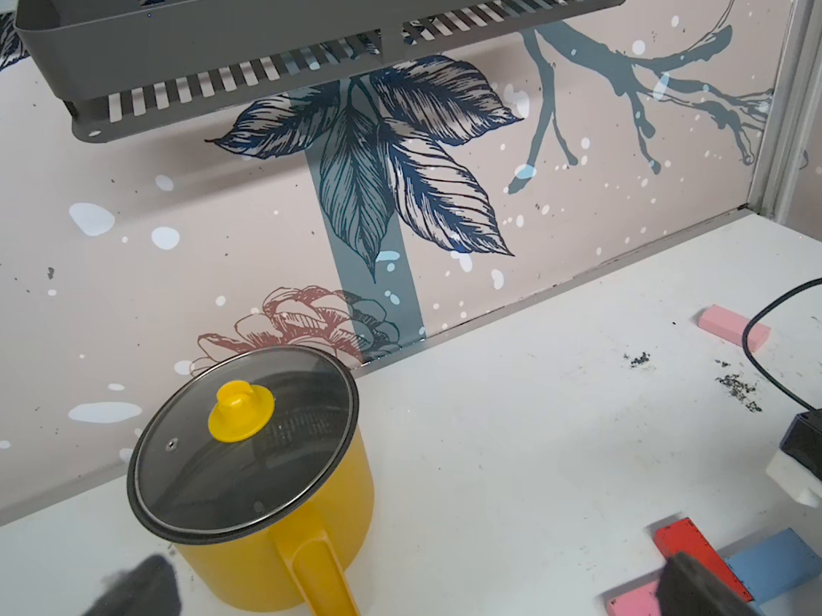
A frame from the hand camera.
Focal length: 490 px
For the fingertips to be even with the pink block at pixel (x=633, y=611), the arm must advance 14.6 cm.
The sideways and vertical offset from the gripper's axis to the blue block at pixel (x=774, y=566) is 25.4 cm to the right and 22.7 cm down.
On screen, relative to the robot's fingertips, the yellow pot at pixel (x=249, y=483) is higher.
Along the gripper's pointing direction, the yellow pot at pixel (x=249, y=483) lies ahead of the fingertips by 17.9 cm.
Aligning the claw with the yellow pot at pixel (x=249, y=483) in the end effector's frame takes 11.0 cm to the left and 16.6 cm down.
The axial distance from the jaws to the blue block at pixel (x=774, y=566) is 16.6 cm.
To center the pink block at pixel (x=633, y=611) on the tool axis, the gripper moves 15.0 cm to the right and 24.4 cm down.
